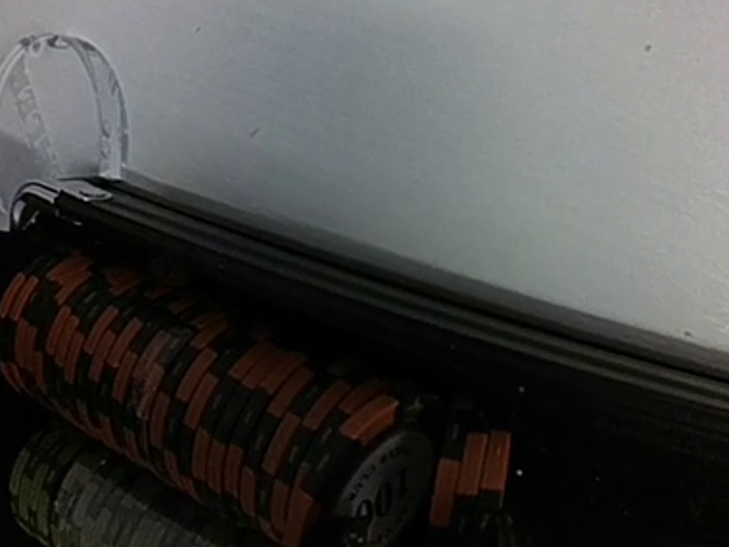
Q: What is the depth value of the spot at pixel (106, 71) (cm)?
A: 16.5
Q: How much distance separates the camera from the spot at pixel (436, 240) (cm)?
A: 13.4
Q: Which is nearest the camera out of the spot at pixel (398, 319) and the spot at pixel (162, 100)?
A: spot at pixel (398, 319)
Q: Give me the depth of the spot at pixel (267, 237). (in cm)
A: 15.0
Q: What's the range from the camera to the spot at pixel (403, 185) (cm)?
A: 13.5
